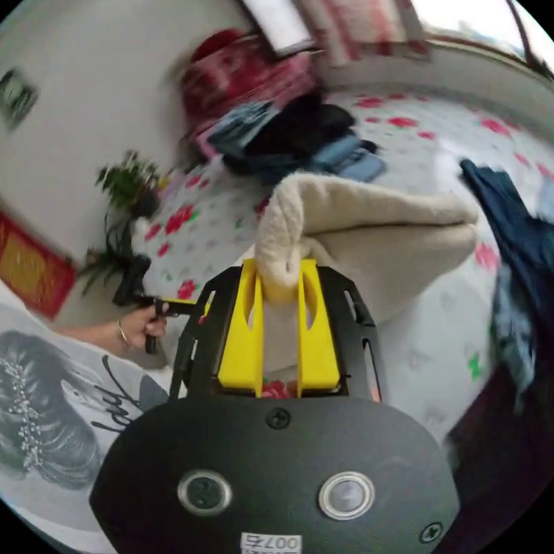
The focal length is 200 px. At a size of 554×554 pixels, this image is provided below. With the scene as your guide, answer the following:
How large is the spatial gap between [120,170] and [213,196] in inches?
28.80

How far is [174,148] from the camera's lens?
1.417 m

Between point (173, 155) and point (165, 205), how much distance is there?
68.6cm

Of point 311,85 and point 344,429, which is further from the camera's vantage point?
point 311,85

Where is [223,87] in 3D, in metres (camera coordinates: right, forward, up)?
(-0.360, 0.966, 1.292)

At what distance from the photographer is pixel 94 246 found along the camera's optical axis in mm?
1439

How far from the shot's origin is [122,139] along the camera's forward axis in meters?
1.130

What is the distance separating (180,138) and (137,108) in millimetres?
494

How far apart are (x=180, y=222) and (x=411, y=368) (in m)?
1.061

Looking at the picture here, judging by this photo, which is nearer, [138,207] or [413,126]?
[413,126]

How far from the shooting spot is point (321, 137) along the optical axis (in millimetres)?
432

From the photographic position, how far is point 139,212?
112.6 cm

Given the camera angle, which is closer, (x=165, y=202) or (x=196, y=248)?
(x=196, y=248)

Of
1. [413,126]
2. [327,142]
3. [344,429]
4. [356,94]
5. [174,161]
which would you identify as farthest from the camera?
[174,161]

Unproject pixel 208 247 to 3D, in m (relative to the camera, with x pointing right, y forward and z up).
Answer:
(-0.254, 0.714, 0.109)

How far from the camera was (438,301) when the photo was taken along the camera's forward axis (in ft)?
1.003

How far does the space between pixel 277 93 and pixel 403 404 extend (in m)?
1.828

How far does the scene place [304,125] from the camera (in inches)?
16.68

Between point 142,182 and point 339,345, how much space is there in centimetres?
146.2

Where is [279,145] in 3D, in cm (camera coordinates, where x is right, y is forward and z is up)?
(0.8, 48.7, 36.5)

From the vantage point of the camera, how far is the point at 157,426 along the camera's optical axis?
0.042 meters

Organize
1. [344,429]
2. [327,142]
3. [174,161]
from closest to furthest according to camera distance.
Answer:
[344,429] < [327,142] < [174,161]

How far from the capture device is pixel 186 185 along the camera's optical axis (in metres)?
1.211
